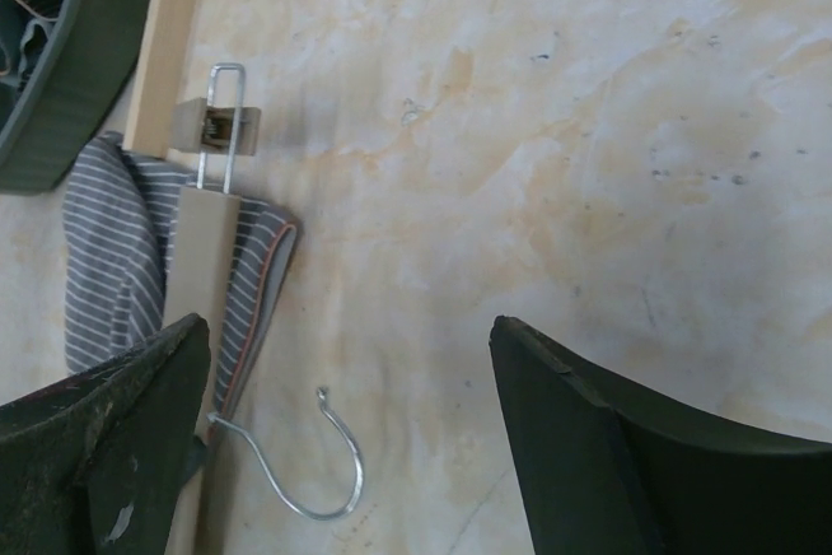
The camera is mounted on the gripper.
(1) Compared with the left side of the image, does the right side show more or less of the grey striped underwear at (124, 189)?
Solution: less
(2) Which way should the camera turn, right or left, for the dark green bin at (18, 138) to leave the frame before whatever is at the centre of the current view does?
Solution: right
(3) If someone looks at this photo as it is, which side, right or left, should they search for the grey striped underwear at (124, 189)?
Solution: left
